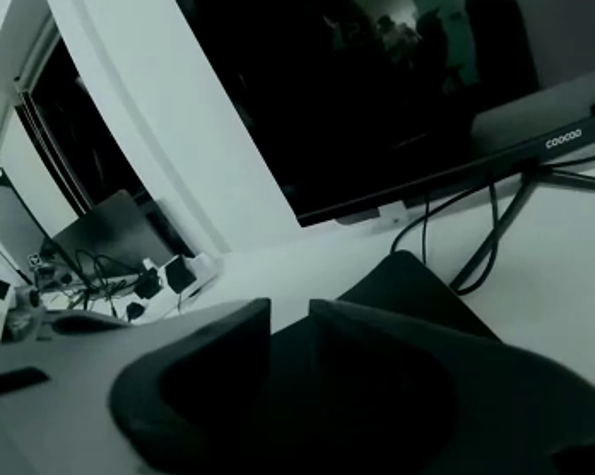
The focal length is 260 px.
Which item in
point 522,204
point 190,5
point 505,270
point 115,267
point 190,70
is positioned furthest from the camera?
point 115,267

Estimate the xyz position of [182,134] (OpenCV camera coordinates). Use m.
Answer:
(-0.261, -0.223, 0.515)

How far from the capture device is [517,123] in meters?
0.19

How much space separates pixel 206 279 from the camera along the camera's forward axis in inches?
21.35

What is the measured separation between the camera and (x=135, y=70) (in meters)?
0.44

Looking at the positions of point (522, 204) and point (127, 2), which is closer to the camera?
point (522, 204)

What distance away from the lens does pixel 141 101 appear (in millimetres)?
488

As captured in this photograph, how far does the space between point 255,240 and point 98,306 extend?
583 mm

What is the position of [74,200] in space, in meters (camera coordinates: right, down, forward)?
(-1.143, -0.131, 1.076)

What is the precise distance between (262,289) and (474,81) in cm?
41.4

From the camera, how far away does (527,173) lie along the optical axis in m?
0.29

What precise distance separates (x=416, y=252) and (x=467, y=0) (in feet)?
0.97

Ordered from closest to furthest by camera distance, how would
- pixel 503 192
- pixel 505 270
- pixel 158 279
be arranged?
pixel 505 270
pixel 503 192
pixel 158 279

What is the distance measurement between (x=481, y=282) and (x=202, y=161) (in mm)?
554

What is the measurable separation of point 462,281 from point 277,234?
411 millimetres

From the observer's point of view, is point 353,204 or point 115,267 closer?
point 353,204

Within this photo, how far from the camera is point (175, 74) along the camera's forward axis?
1.416 ft

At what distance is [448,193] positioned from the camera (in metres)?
0.36

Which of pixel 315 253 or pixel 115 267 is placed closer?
pixel 315 253

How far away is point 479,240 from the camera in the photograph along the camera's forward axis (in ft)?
0.97

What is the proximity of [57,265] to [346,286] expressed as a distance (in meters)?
0.76

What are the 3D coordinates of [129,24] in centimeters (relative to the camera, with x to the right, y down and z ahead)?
(-37.5, -44.2, 37.6)

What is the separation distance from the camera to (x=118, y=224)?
61.8cm
